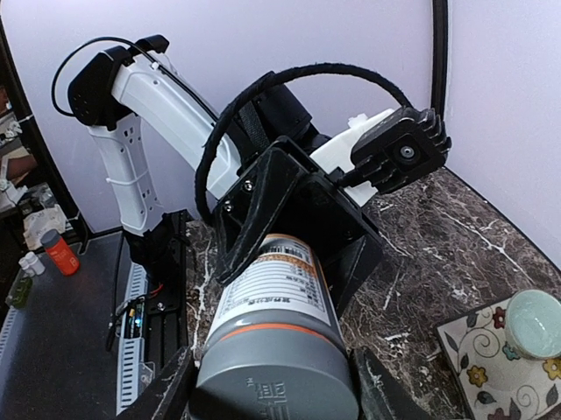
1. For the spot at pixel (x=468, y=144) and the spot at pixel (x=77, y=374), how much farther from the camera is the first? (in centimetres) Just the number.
26.0
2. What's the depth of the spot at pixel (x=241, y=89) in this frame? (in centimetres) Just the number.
61.2
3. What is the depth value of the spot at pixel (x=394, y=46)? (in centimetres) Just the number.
62.3
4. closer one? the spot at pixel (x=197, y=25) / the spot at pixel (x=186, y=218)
spot at pixel (x=197, y=25)
